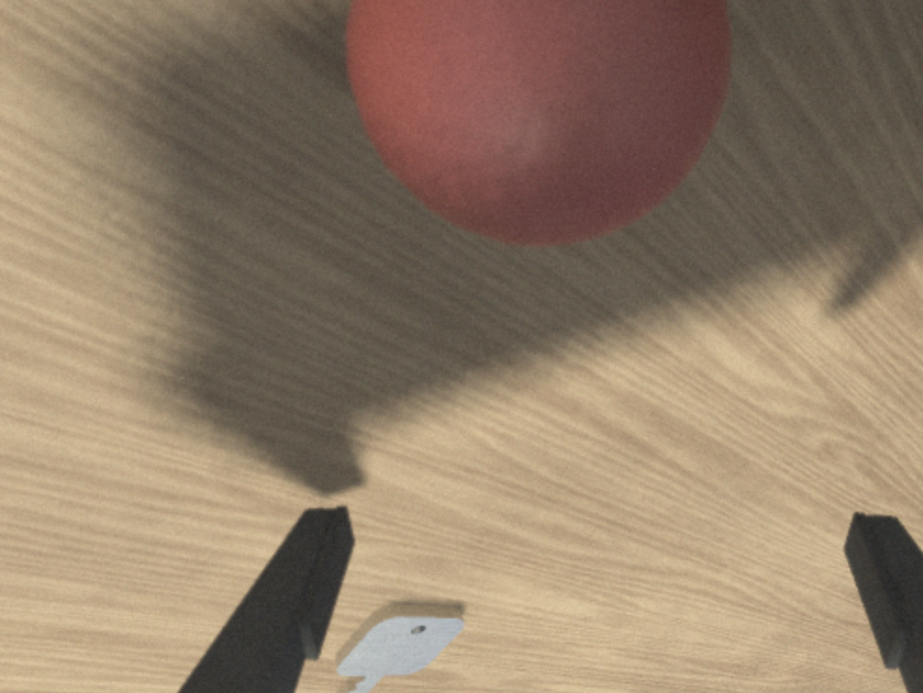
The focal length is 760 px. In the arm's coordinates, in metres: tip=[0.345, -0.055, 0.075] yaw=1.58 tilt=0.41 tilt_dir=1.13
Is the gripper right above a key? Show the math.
Key: at (393, 647)
Spot straight below the gripper: (552, 423)
Gap right in the image ≈ -0.047 m
Gap up in the image ≈ -0.068 m
Image right, in the arm's axes = (cos(yaw), sin(yaw)) = (cos(1.58), sin(1.58)) = (-0.009, 1.000)
Image up, in the arm's axes = (-sin(yaw), cos(yaw)) = (-1.000, -0.009)
Move = gap right × image right + gap up × image up = -0.047 × (-0.009, 1.000) + (-0.068) × (-1.000, -0.009) = (0.068, -0.046) m
Target = tip + move = (0.345, -0.055) + (0.068, -0.046) = (0.413, -0.101) m
Length of the move = √(0.068² + (-0.046)²) = 0.082 m
Lined up (within 0.02 m)? 0.082 ≥ 0.02, so no
